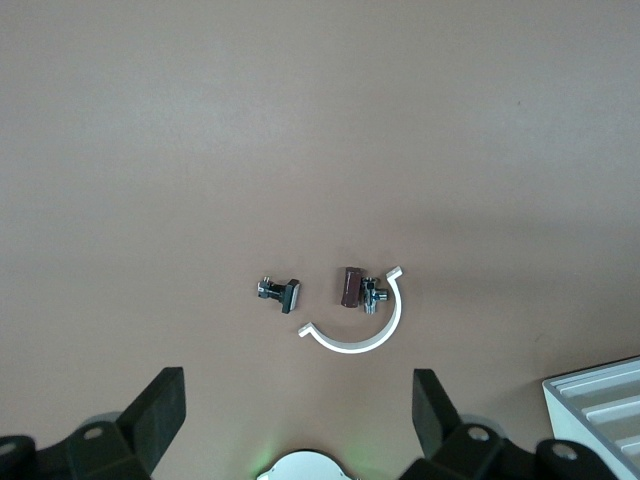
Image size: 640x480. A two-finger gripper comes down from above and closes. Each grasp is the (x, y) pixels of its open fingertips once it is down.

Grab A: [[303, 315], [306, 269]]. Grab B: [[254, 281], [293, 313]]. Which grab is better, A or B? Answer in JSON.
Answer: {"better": "B", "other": "misses"}

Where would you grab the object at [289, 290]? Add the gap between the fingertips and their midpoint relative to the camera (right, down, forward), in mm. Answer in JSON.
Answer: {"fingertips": [[282, 316], [286, 270]], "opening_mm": 81, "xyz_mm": [-64, 82, 640]}

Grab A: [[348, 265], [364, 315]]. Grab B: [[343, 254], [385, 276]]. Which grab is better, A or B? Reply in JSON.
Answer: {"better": "A", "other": "slips"}

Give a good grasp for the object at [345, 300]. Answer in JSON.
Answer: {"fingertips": [[355, 311], [372, 270]]}

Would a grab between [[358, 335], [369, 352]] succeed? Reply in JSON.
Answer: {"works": true}

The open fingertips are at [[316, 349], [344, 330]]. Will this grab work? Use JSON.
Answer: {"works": true}

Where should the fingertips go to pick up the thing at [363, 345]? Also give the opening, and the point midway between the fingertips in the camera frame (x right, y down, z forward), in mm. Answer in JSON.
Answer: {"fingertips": [[367, 329], [380, 349]], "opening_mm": 43, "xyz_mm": [86, 160, 654]}

